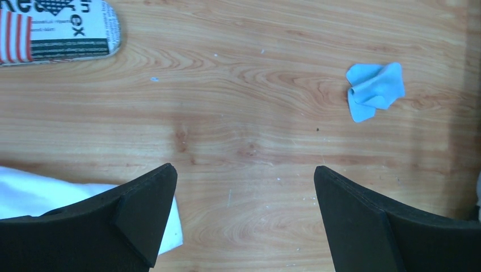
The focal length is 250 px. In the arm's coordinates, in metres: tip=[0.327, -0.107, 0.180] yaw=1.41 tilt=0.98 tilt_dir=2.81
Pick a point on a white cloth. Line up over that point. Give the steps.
White cloth: at (34, 194)
Where the gripper would land: (212, 163)
Error right in the picture ≈ -0.176 m
Error up in the picture ≈ -0.031 m
Picture right, in the arm's axes = (cos(yaw), sin(yaw)) = (cos(1.41), sin(1.41)) = (0.160, 0.987)
Picture up, in the arm's axes = (-sin(yaw), cos(yaw)) = (-0.987, 0.160)
Move = error right × picture right + error up × picture up = -0.176 × (0.160, 0.987) + (-0.031) × (-0.987, 0.160) = (0.002, -0.179) m
Goal = tip + move = (0.327, -0.107) + (0.002, -0.179) = (0.329, -0.286) m
Length of the move = √(0.002² + (-0.179)²) = 0.179 m
Lined up before the move (within 0.02 m)? 0.179 ≥ 0.02, so no
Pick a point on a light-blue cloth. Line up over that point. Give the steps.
Light-blue cloth: at (375, 79)
Where the gripper would land: (212, 163)
Error right in the picture ≈ 0.223 m
Error up in the picture ≈ 0.123 m
Picture right, in the arm's axes = (cos(yaw), sin(yaw)) = (cos(1.41), sin(1.41)) = (0.160, 0.987)
Picture up, in the arm's axes = (-sin(yaw), cos(yaw)) = (-0.987, 0.160)
Move = error right × picture right + error up × picture up = 0.223 × (0.160, 0.987) + 0.123 × (-0.987, 0.160) = (-0.086, 0.240) m
Goal = tip + move = (0.327, -0.107) + (-0.086, 0.240) = (0.241, 0.133) m
Length of the move = √((-0.086)² + 0.240²) = 0.255 m
Lined up before the move (within 0.02 m)? 0.255 ≥ 0.02, so no
